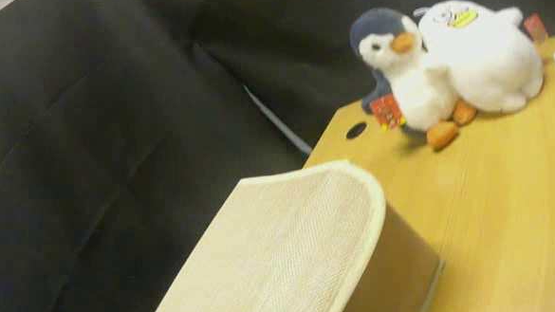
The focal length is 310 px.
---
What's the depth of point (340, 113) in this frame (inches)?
Its depth is about 34.6 inches.
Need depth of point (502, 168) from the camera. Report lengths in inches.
It's 11.6 inches away.
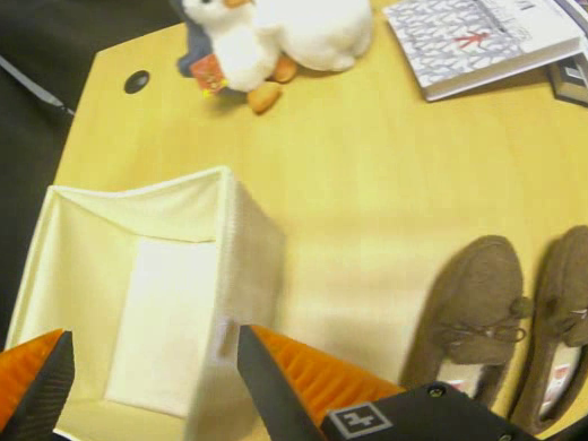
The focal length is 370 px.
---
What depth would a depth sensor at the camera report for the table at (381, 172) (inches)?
Looks like 17.1 inches.
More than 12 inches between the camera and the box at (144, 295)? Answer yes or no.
Yes.
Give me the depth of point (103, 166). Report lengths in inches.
Roughly 21.8 inches.
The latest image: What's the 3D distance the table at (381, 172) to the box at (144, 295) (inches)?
They're about 13.2 inches apart.
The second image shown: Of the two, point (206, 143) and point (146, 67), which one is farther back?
Probably point (146, 67).
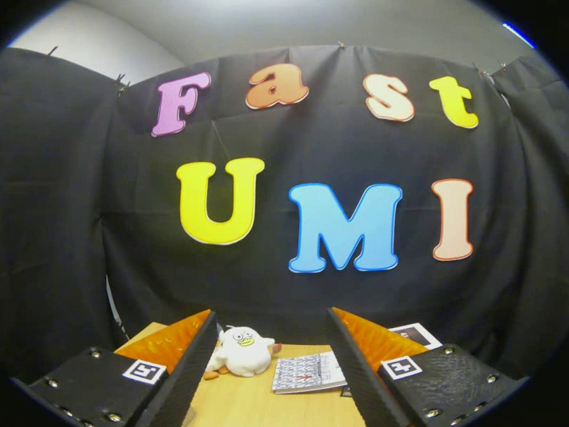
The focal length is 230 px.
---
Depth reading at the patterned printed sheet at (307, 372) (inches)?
Its depth is about 20.6 inches.
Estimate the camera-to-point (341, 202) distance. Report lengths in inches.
Close to 28.4 inches.
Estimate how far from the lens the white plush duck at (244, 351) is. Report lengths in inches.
22.3 inches, roughly.
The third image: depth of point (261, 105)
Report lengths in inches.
Approximately 30.7 inches.
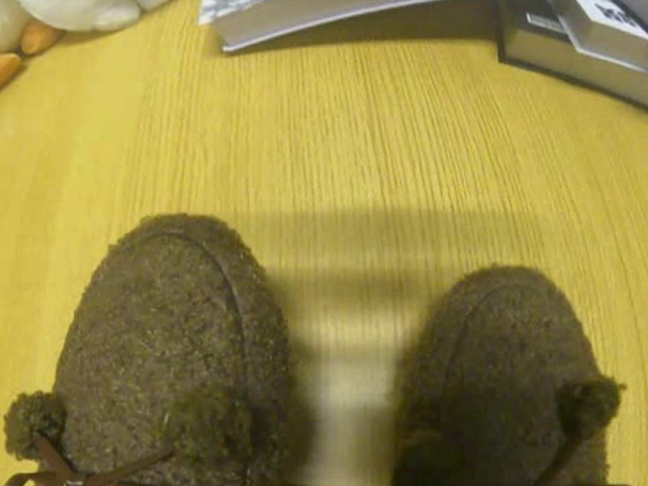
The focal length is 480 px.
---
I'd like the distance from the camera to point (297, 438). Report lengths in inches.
Depth: 7.6 inches.
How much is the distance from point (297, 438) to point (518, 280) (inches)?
They're about 4.8 inches apart.
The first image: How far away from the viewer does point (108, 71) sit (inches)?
About 34.4 inches.
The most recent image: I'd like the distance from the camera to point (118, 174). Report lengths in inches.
I'd estimate 11.1 inches.
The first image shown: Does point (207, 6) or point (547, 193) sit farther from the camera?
It would be point (207, 6).
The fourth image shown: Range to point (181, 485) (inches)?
About 3.6 inches from the camera.
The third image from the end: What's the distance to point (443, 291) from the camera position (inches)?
About 14.3 inches from the camera.
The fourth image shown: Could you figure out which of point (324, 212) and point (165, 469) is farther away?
Point (324, 212) is the farther one.
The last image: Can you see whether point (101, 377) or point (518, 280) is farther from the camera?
That would be point (518, 280).
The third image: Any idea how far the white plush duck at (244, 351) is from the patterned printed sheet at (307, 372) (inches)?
Best guess: 8.1 inches.
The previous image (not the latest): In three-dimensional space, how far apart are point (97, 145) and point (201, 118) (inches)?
Roughly 23.0 inches.
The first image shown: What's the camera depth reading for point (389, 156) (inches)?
The depth is 20.0 inches.
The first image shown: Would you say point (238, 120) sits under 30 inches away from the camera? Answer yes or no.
No.
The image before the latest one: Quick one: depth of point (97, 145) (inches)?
Roughly 32.4 inches.
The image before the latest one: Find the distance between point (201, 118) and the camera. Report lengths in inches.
Estimated at 32.6 inches.
